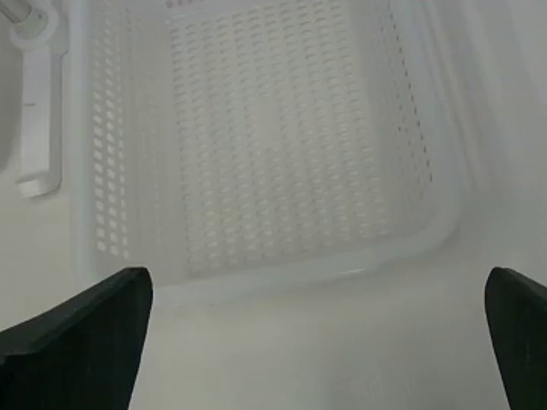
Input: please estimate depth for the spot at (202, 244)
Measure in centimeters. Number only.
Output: 50.6
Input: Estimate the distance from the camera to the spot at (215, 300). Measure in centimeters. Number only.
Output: 39.6
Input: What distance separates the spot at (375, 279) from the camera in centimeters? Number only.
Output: 46.6
